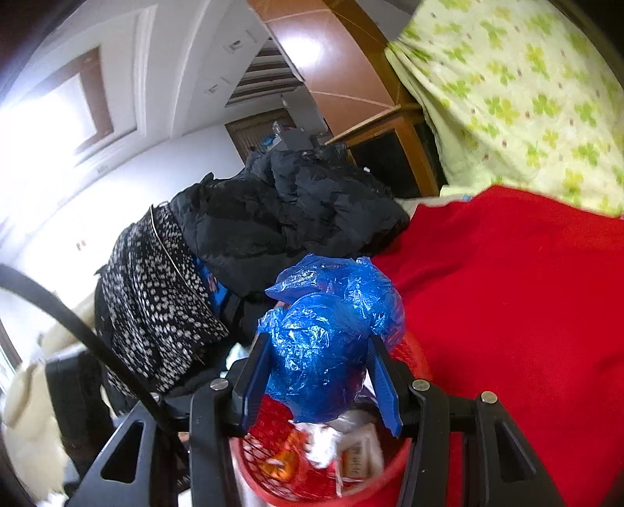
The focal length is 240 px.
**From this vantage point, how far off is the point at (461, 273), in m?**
0.461 meters

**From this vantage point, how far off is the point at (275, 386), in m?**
0.114 meters

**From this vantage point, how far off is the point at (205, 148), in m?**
3.629 meters

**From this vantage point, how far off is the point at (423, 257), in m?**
0.541 meters

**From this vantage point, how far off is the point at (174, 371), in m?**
0.430 meters

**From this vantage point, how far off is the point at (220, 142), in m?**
3.777 meters

